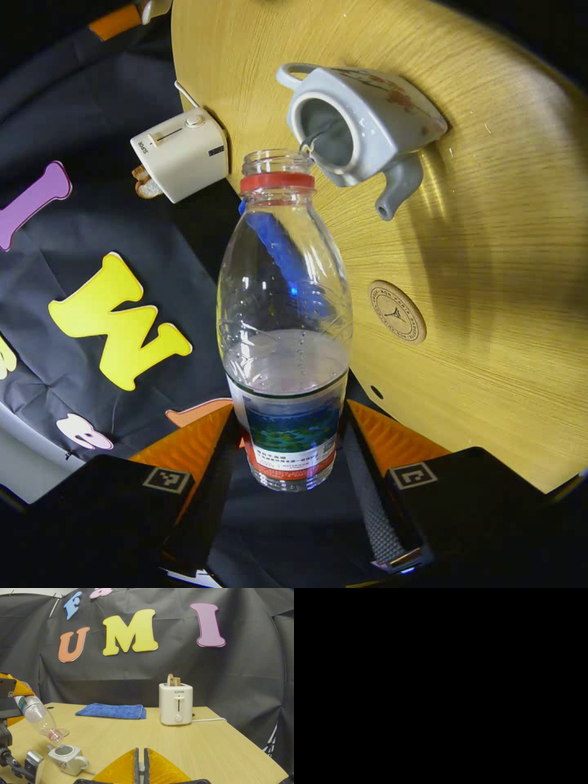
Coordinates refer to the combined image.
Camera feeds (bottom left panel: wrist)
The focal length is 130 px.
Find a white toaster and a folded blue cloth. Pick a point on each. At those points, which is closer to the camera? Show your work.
White toaster: at (175, 703), depth ≈ 45.5 cm
Folded blue cloth: at (111, 710), depth ≈ 63.1 cm
Compare the depths: 45.5 < 63.1
Answer: white toaster
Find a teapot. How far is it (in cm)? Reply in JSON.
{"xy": [67, 758], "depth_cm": 17.5}
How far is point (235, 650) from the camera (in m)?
0.504
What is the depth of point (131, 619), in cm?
69.3
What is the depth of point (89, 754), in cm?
27.9
